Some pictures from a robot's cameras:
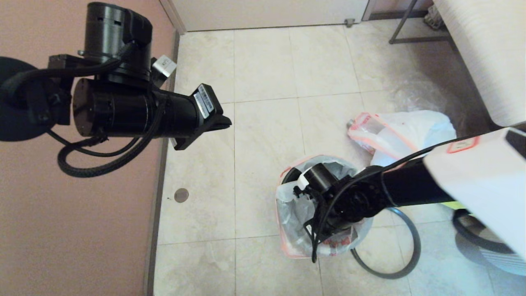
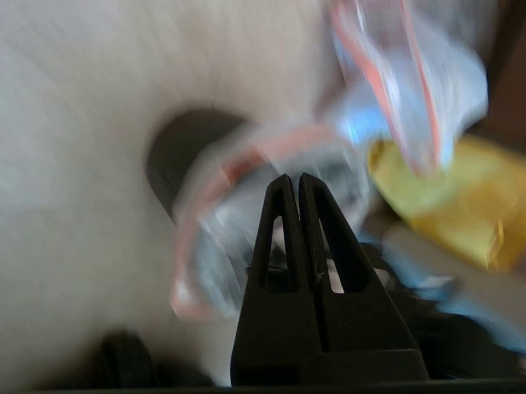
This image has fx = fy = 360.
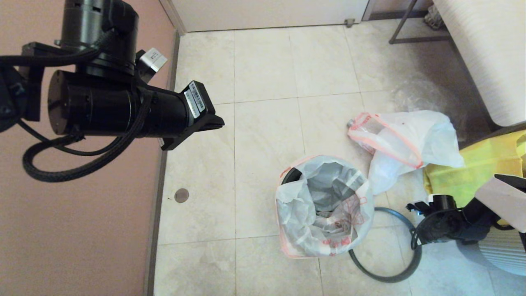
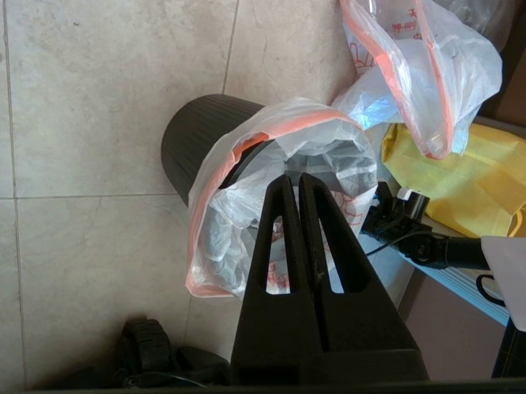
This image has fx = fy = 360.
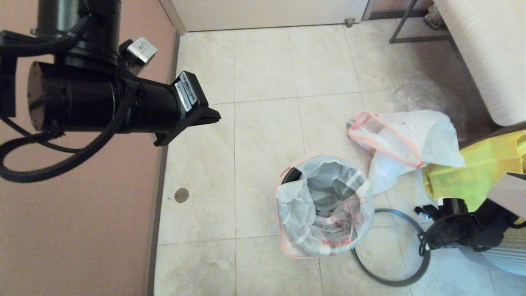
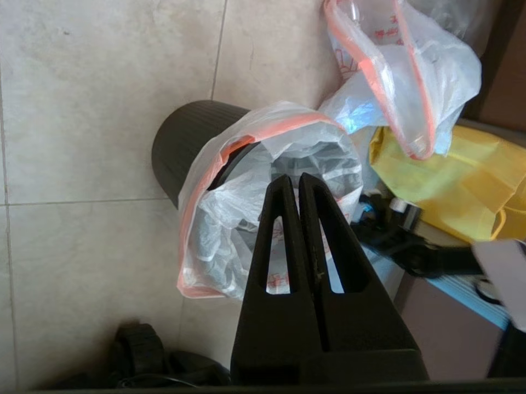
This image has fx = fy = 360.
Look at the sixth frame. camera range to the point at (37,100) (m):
0.50
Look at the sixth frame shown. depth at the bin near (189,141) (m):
0.49
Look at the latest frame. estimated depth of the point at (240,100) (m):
0.67
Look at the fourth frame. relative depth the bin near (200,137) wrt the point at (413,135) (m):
-0.12
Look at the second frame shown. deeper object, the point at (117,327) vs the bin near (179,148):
point at (117,327)
